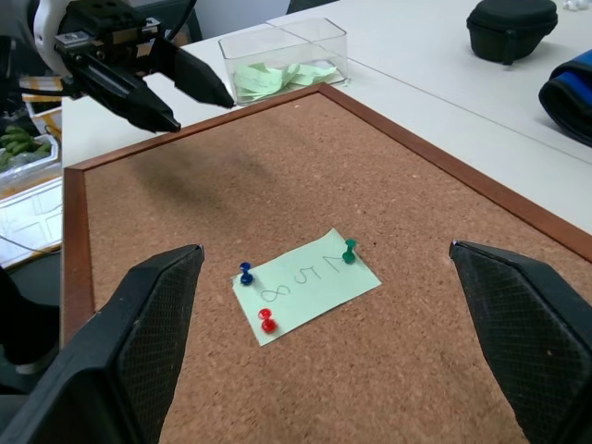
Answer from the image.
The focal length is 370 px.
point column 281, row 111 depth value:
0.393 m.
point column 310, row 318 vs point column 191, row 166 nearer:
Point column 310, row 318.
farthest of point column 521, row 383 and point column 347, row 351:
Point column 347, row 351.
est. distance point column 521, row 383 to point column 191, row 166:
0.307 m.
line length point column 327, row 219 to point column 172, row 205:
0.126 m.
true distance point column 281, row 111 to point column 310, row 318:
0.262 m.
point column 327, row 219 camera depth:
0.255 m.
